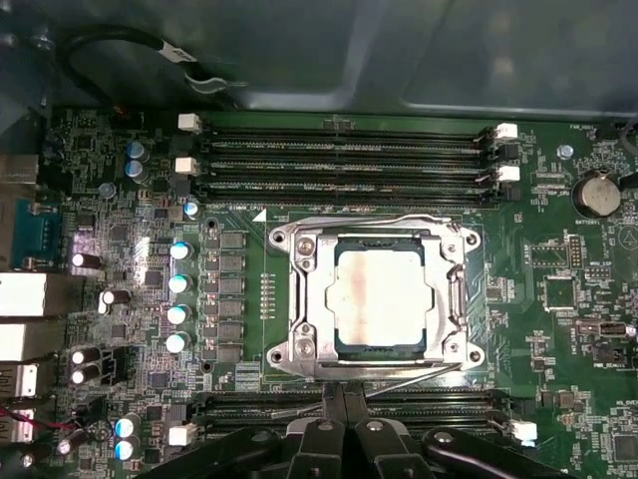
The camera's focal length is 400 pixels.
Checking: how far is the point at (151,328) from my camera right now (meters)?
0.183 m.

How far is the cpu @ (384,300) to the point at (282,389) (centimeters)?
6.3 cm.

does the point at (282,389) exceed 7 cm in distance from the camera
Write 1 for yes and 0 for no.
1

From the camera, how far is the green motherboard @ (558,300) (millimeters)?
197 mm.

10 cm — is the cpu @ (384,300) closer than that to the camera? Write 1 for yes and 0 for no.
0

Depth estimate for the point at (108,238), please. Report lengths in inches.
7.3 in.

